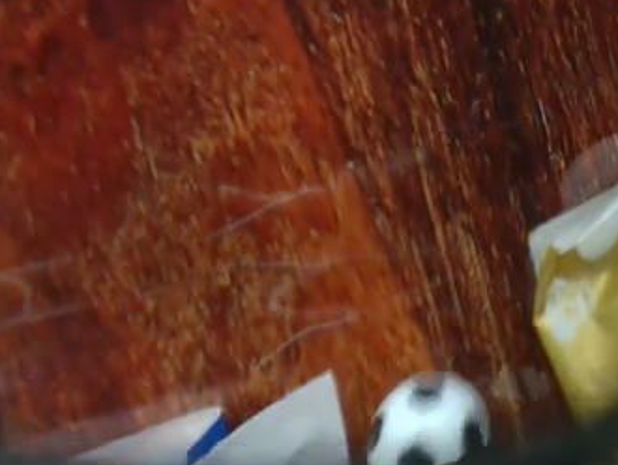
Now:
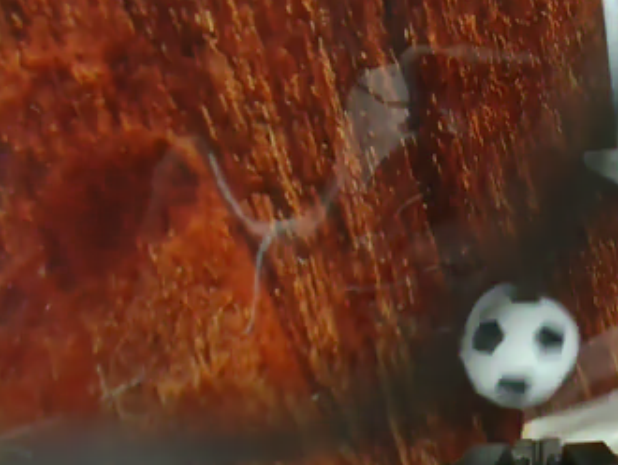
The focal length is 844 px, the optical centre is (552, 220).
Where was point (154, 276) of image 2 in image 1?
[192, 29]
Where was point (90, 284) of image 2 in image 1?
[129, 34]
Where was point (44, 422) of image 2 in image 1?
[78, 177]
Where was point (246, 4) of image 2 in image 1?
out of view
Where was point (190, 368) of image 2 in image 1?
[225, 124]
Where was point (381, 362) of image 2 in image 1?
[416, 127]
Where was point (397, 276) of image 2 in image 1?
[433, 37]
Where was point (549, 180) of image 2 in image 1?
out of view
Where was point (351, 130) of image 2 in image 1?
out of view
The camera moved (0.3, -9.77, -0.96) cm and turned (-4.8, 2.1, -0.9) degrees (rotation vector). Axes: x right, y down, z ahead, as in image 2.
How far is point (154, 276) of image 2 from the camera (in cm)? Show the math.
In image 1: (192, 29)
Lens distortion: small
Without the rotation = (192, 29) rotated by (4.8, -2.1, 0.9) degrees = (150, -57)
Disparity in y = -57 - 276 = -333 px
Pixels from centre = -57 - 220 = -277 px
Depth = (focal length · move down - pixels from centre · move ahead) / disparity = (844 · (-9.77) - (-277) · (-0.96)) / (-333) = (-8245.88 - 265.92) / (-333) = -8511.8 / (-333) = 25.6 cm
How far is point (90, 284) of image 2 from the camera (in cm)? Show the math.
In image 1: (129, 34)
Lens distortion: small
Without the rotation = (129, 34) rotated by (4.8, -2.1, 0.9) degrees = (83, -53)
Disparity in y = -53 - 284 = -337 px
Pixels from centre = -53 - 220 = -273 px
Depth = (focal length · move down - pixels from centre · move ahead) / disparity = (844 · (-9.77) - (-273) · (-0.96)) / (-337) = (-8245.88 - 262.08) / (-337) = -8507.96 / (-337) = 25.2 cm
